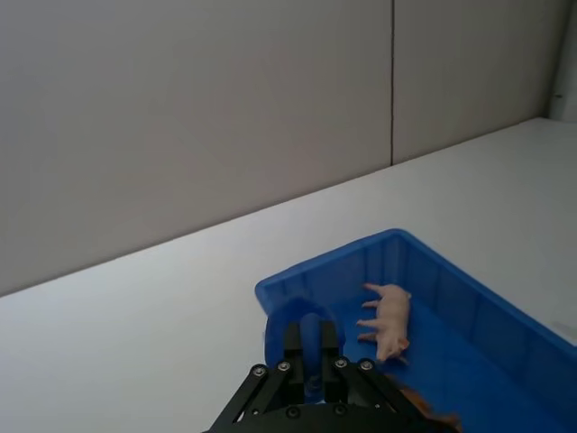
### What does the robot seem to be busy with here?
Picking or placing objects in a bin

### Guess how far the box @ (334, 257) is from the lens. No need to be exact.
36 centimeters

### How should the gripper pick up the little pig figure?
Gently, around its body

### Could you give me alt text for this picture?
A black gripper reaches into a blue bin holding a toy pig on a white surface.

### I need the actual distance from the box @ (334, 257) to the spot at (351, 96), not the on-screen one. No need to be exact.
34 centimeters

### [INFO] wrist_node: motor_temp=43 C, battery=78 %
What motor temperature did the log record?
43 C

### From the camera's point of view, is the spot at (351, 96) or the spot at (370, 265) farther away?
the spot at (351, 96)

